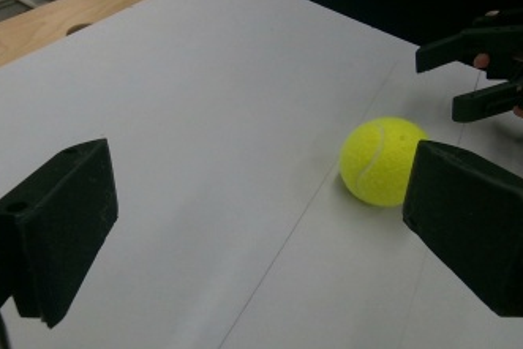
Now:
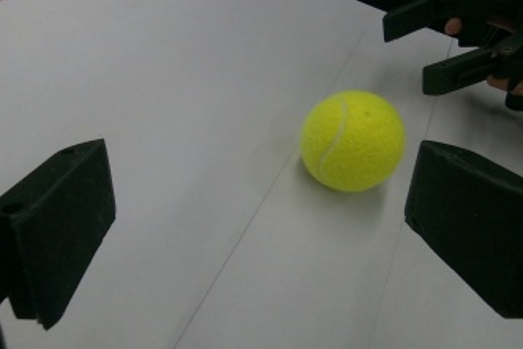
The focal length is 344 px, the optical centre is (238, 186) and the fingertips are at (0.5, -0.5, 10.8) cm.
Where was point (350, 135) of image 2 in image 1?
[387, 155]
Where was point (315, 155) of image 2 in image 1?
[353, 172]
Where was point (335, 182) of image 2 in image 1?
[371, 197]
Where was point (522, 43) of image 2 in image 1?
out of view
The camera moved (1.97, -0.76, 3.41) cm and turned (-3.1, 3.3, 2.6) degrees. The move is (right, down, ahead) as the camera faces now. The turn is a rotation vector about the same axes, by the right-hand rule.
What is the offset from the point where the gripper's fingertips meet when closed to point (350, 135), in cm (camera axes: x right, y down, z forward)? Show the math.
Match in image 1: (387, 155)
Lens distortion: small
Corrected for the turn = (387, 155) rotated by (3.1, -3.3, -2.6) degrees = (363, 131)
Parallax in x = 363 - 350 = 13 px
Pixels from centre = 363 - 238 = 125 px
Depth = (focal length × move right - pixels from centre × move ahead) / parallax = (344 × 1.97 - 125 × 3.41) / 13 = (677.68 - 426.25) / 13 = 251.43 / 13 = 19.3 cm
Right of the camera = (x - centre x) × depth / focal length = (350 - 238) × 19.3 / 344 = 6.3 cm
Down from the camera = (y - centre y) × depth / focal length = (135 - 186) × 19.3 / 344 = -2.9 cm
Offset = (right, down, depth) - fingertips = (6.3, -2.9, 19.3) - (0.5, -0.5, 10.8) = (5.8, -2.4, 8.5) cm
Between the fingers? no
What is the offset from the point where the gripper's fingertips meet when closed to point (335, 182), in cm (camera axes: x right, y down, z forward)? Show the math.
Match in image 1: (371, 197)
Lens distortion: small
Corrected for the turn = (371, 197) rotated by (3.1, -3.3, -2.6) degrees = (349, 173)
Parallax in x = 349 - 335 = 14 px
Pixels from centre = 349 - 238 = 111 px
Depth = (focal length × move right - pixels from centre × move ahead) / parallax = (344 × 1.97 - 111 × 3.41) / 14 = (677.68 - 378.51) / 14 = 299.17 / 14 = 21.4 cm
Right of the camera = (x - centre x) × depth / focal length = (335 - 238) × 21.4 / 344 = 6.0 cm
Down from the camera = (y - centre y) × depth / focal length = (182 - 186) × 21.4 / 344 = -0.2 cm
Offset = (right, down, depth) - fingertips = (6.0, -0.2, 21.4) - (0.5, -0.5, 10.8) = (5.5, 0.3, 10.6) cm
Between the fingers? no
